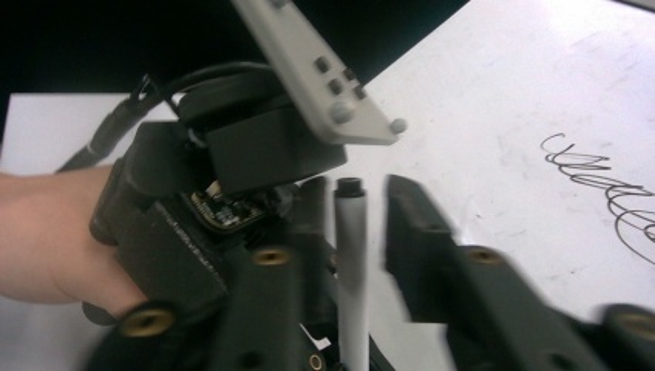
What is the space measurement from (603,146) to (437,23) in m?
0.18

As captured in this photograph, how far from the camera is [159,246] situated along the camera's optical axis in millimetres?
95

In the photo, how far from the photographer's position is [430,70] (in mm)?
296

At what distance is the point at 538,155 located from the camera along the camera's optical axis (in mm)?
223

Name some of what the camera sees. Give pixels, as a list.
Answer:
- white marker (352, 263)

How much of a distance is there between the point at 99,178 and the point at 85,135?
27.7 cm

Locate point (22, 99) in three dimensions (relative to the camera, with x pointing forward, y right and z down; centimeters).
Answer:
(36.6, -33.4, -9.4)

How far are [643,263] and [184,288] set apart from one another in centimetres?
22.1

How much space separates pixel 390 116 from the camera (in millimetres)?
291

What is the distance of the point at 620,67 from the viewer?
22.9 cm

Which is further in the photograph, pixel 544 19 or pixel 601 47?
pixel 544 19

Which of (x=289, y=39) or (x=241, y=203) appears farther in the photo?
(x=241, y=203)

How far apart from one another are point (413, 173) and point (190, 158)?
0.18m

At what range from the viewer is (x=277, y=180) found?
0.323ft

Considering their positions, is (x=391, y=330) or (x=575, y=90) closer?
(x=391, y=330)

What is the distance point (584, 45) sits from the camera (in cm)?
24.8

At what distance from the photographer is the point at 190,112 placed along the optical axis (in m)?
0.10

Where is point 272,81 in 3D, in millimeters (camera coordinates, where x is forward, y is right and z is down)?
(99, -16, -31)
